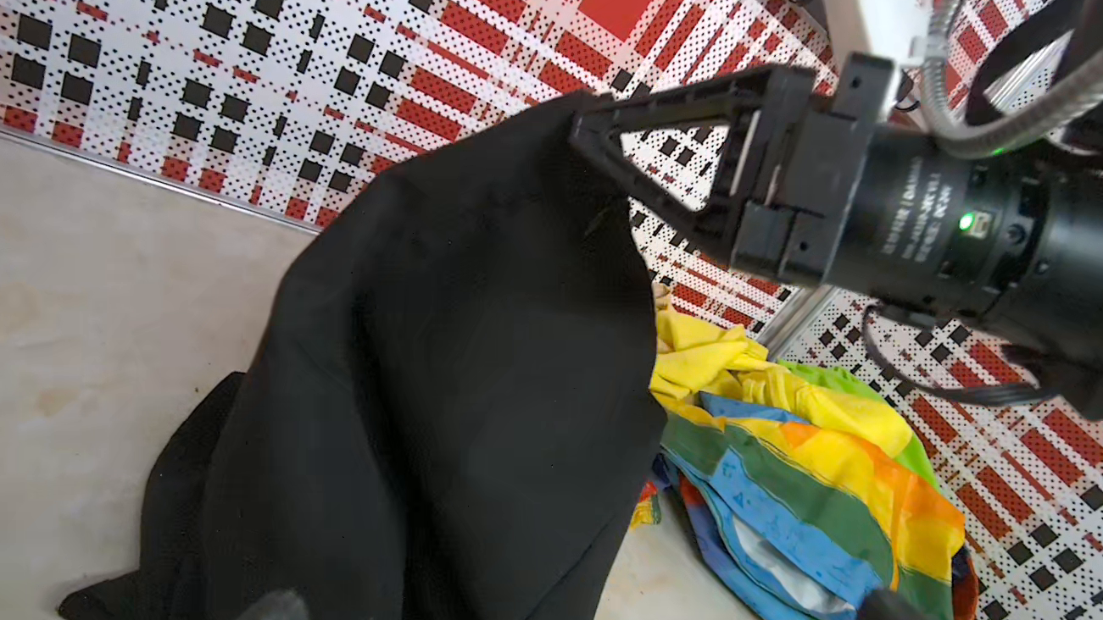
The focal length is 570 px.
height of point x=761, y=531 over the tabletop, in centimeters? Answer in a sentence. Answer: Relative to the tabletop, the height of point x=761, y=531 is 6.3 cm.
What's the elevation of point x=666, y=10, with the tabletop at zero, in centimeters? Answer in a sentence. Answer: Relative to the tabletop, the height of point x=666, y=10 is 34.4 cm.
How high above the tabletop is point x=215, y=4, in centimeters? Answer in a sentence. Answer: Relative to the tabletop, the height of point x=215, y=4 is 14.3 cm.
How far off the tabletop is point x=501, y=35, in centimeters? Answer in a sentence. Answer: Point x=501, y=35 is 23.7 cm above the tabletop.
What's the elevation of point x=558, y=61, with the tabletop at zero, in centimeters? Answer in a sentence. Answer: Point x=558, y=61 is 24.5 cm above the tabletop.
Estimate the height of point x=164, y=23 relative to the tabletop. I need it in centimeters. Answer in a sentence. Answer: Point x=164, y=23 is 11.0 cm above the tabletop.
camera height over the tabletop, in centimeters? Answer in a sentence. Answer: The camera is 33.0 cm above the tabletop.
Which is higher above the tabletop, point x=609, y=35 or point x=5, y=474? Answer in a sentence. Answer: The one that's higher is point x=609, y=35.
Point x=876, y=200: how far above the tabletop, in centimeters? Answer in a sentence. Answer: Relative to the tabletop, the height of point x=876, y=200 is 32.8 cm.
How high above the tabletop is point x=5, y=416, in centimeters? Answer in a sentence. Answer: Point x=5, y=416 is 0.0 cm above the tabletop.
